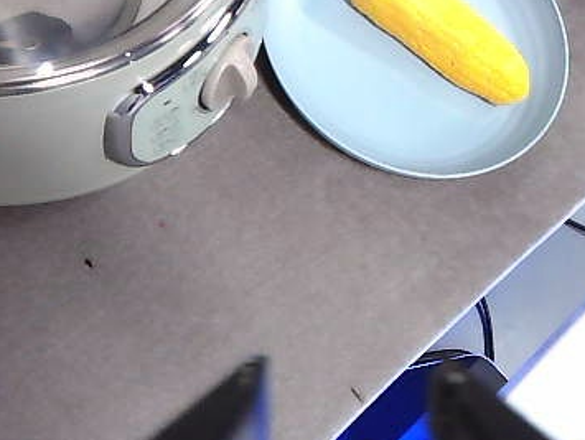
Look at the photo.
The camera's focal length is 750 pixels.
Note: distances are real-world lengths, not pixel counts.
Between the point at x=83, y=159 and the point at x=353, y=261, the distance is 6.3 inches.
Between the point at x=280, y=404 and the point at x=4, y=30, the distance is 9.6 inches.
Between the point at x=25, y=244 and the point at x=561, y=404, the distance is 11.8 inches.
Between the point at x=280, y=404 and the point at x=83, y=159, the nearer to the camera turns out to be the point at x=83, y=159.
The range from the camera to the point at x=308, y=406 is 15.3 inches.
